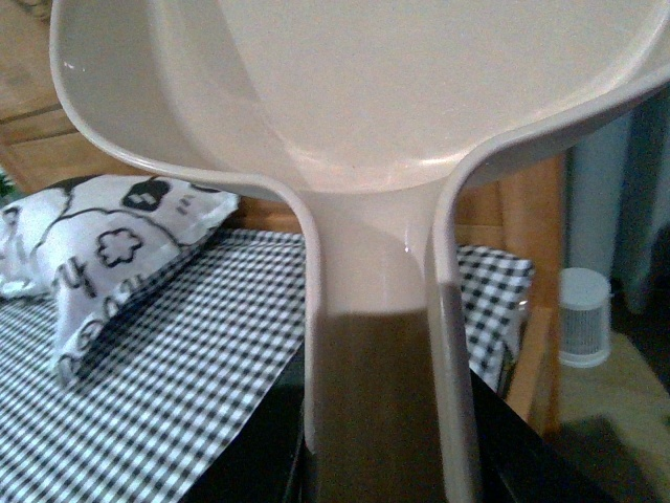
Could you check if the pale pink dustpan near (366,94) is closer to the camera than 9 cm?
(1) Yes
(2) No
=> 2
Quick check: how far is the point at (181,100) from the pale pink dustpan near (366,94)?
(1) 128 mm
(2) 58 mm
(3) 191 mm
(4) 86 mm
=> 4
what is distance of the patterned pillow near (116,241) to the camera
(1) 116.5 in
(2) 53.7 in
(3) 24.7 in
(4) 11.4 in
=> 3
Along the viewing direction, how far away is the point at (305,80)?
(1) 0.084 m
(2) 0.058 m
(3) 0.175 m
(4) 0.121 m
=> 3
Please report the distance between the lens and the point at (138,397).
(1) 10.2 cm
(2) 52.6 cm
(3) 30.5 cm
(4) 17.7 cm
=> 2
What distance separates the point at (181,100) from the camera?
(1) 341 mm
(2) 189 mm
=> 2
